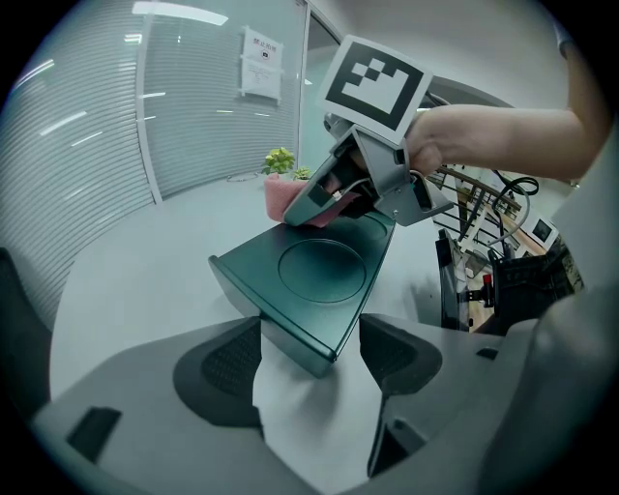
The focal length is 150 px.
Q1. which is nearer, the dark green box at (316, 273) or the spot at (429, 267)
A1. the dark green box at (316, 273)

Q2. need distance the spot at (277, 196) to the dark green box at (316, 273)
A2. about 103 mm

Q3. does the spot at (392, 231) exceed 70 mm in distance from the camera
(yes/no)
A3. yes

Q4. Depth reading at the spot at (405, 157)?
A4. about 77 mm

